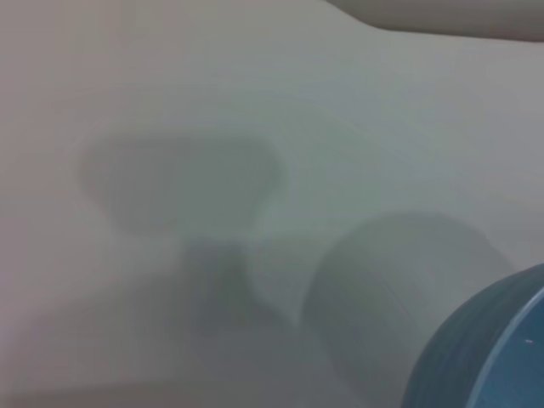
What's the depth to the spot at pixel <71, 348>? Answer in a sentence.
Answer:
In this image, the depth of the spot at pixel <71, 348> is roughly 9.3 inches.
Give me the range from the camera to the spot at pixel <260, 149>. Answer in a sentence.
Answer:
Measured from the camera, the spot at pixel <260, 149> is 11.6 inches away.
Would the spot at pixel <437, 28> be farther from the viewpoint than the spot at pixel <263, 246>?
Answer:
Yes.
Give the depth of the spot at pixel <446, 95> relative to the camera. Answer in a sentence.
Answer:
Seen from the camera, the spot at pixel <446, 95> lies at a depth of 13.3 inches.
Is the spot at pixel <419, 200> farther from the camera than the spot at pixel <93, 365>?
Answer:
Yes.
